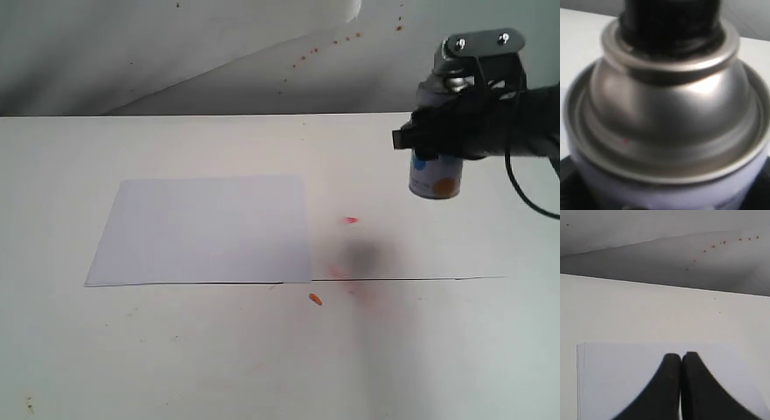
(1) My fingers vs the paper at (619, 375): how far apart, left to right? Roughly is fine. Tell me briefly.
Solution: Around 0.09 metres to the left.
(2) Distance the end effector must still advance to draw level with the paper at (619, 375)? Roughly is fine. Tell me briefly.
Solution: About 0.30 metres.
